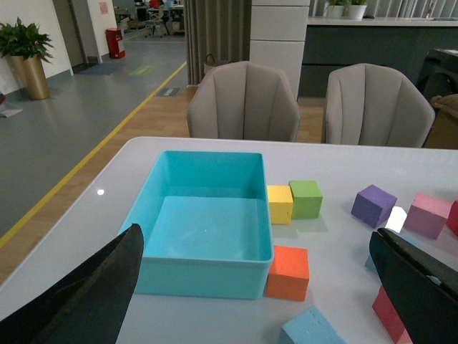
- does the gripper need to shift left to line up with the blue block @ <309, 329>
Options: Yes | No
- No
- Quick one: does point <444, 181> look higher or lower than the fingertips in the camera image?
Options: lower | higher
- higher
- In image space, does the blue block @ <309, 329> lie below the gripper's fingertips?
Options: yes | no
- yes
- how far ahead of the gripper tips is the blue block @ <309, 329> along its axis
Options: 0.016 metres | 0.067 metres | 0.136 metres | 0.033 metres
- 0.136 metres
